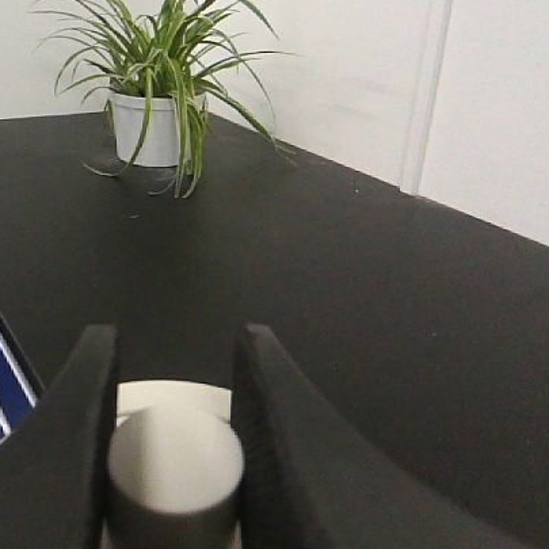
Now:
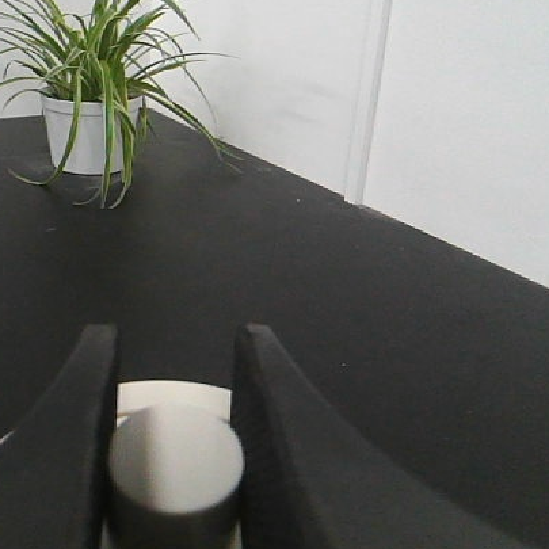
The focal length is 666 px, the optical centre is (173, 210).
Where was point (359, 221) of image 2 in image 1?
[418, 211]
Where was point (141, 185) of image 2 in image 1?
[206, 177]
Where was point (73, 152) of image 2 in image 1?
[144, 145]
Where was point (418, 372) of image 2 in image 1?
[502, 345]
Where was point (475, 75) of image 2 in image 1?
[538, 72]
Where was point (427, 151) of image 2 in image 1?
[488, 144]
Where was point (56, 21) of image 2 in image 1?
[126, 21]
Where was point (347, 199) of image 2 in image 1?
[403, 190]
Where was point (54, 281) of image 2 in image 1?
[151, 263]
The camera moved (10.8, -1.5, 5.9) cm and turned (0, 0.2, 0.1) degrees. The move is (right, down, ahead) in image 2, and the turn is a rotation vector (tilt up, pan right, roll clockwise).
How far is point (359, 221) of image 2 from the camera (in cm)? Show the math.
In image 1: (418, 211)
Lens distortion: small
Corrected for the turn = (418, 211) rotated by (0, -0.2, -0.1) degrees = (415, 211)
Parallax in x = 415 − 359 = 56 px
Pixels from centre = 415 − 173 = 242 px
Depth = (focal length × move right − pixels from centre × move ahead) / parallax = (666 × 10.8 − 242 × 5.9) / 56 = (7192.8 − 1427.8) / 56 = 5765 / 56 = 102.9 cm
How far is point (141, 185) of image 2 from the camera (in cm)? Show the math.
In image 1: (206, 177)
Lens distortion: small
Corrected for the turn = (206, 177) rotated by (0, -0.2, -0.1) degrees = (204, 177)
Parallax in x = 204 − 141 = 63 px
Pixels from centre = 204 − 173 = 31 px
Depth = (focal length × move right − pixels from centre × move ahead) / parallax = (666 × 10.8 − 31 × 5.9) / 63 = (7192.8 − 182.9) / 63 = 7009.9 / 63 = 111.3 cm
